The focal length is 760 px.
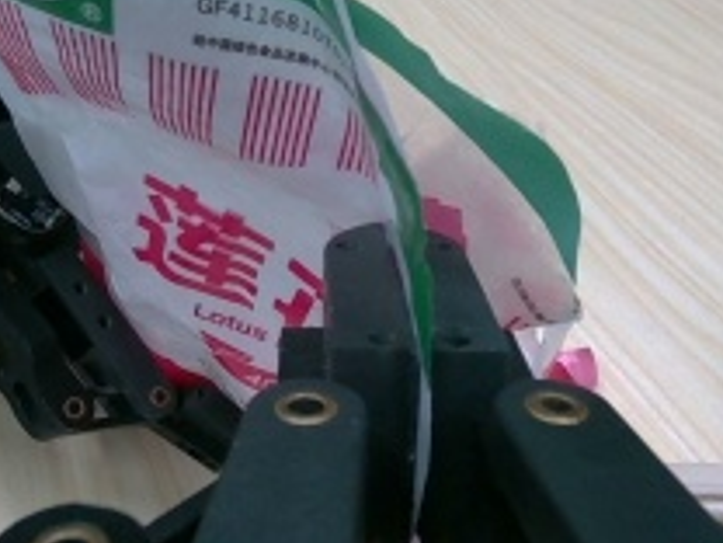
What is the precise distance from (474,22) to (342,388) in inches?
13.37

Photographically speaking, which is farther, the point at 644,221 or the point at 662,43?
the point at 662,43

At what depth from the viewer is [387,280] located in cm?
9.6

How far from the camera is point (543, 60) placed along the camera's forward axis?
362 mm

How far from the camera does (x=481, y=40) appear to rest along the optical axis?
371 millimetres

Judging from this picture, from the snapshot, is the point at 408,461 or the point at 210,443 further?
the point at 210,443

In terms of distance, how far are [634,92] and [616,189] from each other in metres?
0.068

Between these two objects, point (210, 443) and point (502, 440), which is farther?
point (210, 443)

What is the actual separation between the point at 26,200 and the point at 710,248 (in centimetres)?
24.2

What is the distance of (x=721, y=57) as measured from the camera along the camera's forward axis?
1.222 ft

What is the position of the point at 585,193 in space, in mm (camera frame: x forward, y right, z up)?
(306, 89, 32)

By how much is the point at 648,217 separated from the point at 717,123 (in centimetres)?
7.5

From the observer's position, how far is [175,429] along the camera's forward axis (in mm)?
182

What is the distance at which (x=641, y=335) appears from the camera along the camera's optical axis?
26.4 centimetres

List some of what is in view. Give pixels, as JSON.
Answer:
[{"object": "bag", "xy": [196, 85]}]

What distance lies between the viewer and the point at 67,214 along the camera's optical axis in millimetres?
174

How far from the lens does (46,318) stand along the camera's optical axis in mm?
178

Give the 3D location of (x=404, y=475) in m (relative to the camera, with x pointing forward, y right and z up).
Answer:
(0.084, 0.005, -0.022)
